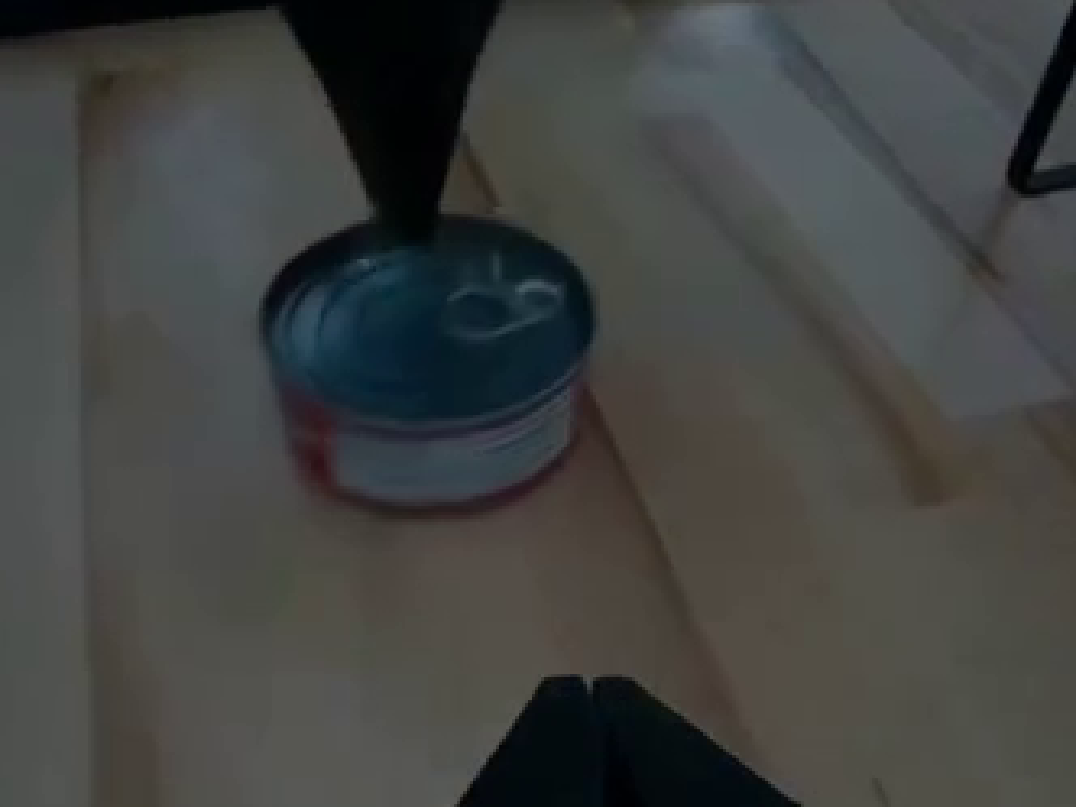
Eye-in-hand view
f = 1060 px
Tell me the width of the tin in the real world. 7.5 cm
